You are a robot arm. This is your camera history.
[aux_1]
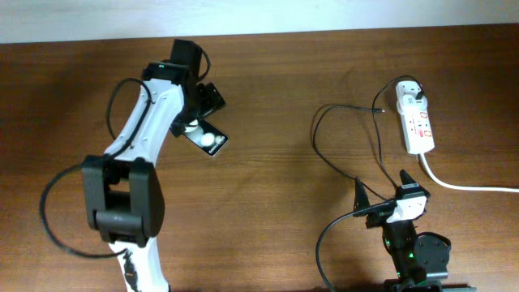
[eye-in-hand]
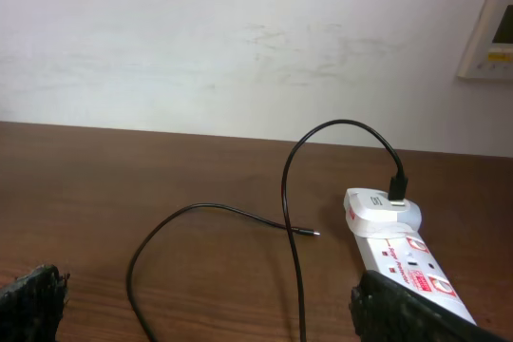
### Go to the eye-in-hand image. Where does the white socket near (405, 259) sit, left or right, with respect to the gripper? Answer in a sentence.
To center on the white socket near (405, 259), the arm must translate right.

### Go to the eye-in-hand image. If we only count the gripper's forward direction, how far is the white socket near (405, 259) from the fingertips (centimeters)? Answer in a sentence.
The axial distance from the jaws to the white socket near (405, 259) is 16.8 centimeters.

